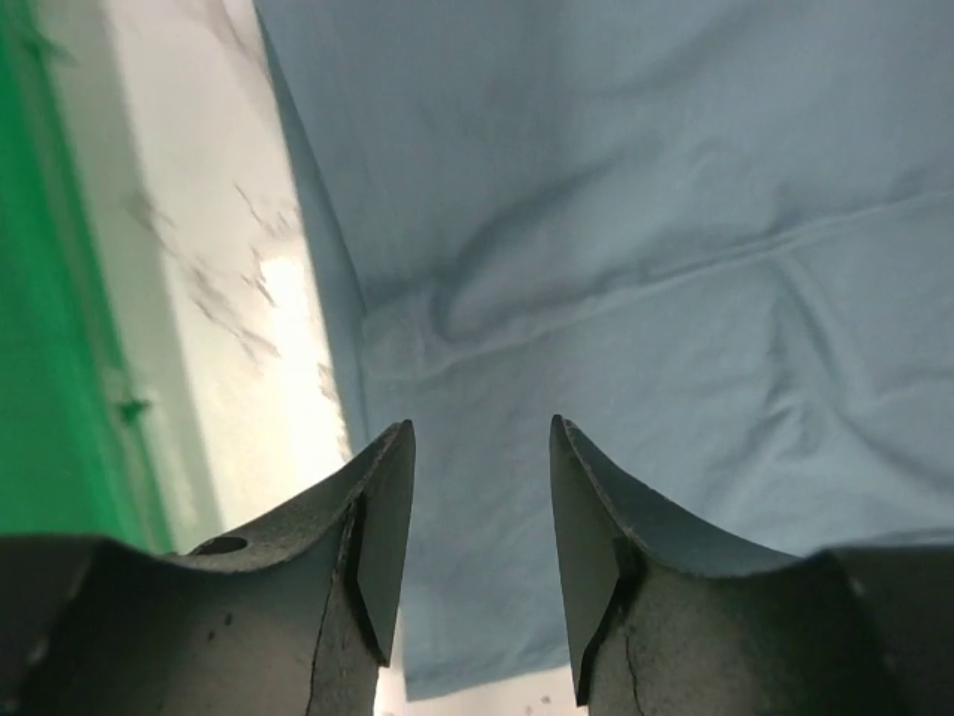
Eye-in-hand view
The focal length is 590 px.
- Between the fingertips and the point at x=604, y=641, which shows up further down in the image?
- The point at x=604, y=641 is further down in the image.
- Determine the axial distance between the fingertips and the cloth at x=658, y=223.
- 13.5 centimeters or so.
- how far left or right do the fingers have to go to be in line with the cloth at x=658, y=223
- 8.0 centimeters right, roughly.
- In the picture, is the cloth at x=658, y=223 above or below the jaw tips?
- In the picture, the cloth at x=658, y=223 is above the jaw tips.
